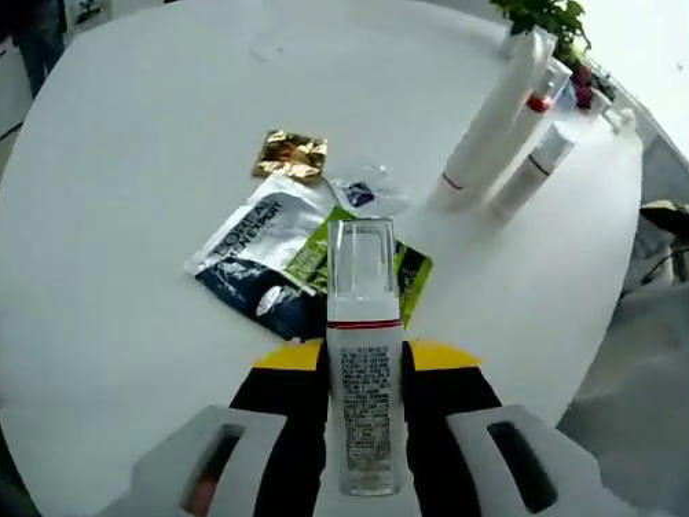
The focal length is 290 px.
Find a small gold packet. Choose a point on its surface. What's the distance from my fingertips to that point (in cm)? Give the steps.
Where the fingertips would meet: at (349, 330), depth: about 12.4 cm
Small gold packet: at (294, 154), depth: about 27.4 cm
Forward = object depth - fingertip depth = 27.4 - 12.4 = 15.0 cm
Right of the fingertips: about -5.5 cm
Down from the fingertips: about -11.1 cm
Total distance = sqrt(forward^2 + right^2 + down^2) = sqrt(15.0^2 + (-5.5)^2 + (-11.1)^2) = 19.5 cm
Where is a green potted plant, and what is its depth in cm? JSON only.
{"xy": [542, 3], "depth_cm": 59.8}
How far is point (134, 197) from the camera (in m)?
0.206
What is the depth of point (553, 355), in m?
0.207
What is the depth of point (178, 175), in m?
0.231
